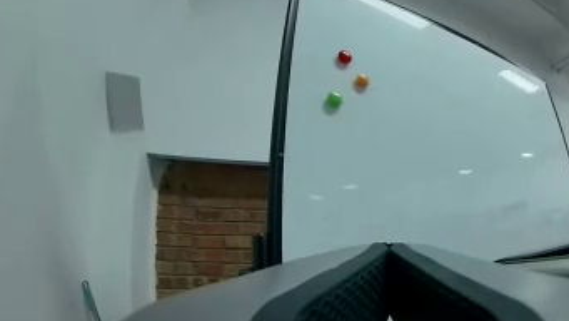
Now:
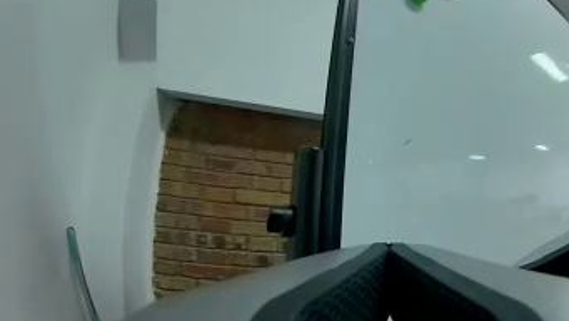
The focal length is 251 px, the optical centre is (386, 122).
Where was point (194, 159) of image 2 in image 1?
[185, 212]
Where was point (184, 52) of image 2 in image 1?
[167, 118]
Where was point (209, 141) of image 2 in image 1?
[196, 195]
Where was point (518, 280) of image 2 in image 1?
on the gripper
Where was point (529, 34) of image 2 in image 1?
[450, 93]
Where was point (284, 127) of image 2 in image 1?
[262, 177]
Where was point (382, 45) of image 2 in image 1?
[304, 152]
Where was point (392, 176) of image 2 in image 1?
[315, 242]
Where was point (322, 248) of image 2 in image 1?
hidden
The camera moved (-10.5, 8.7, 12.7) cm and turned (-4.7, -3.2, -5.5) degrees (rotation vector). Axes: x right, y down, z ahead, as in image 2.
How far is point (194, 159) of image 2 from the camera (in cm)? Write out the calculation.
Same point in image 1: (185, 212)
Lens distortion: too large to triangulate
Depth ≈ 80.8 cm
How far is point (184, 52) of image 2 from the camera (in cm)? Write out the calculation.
Same point in image 1: (167, 118)
Lens distortion: too large to triangulate
Depth ≈ 76.4 cm
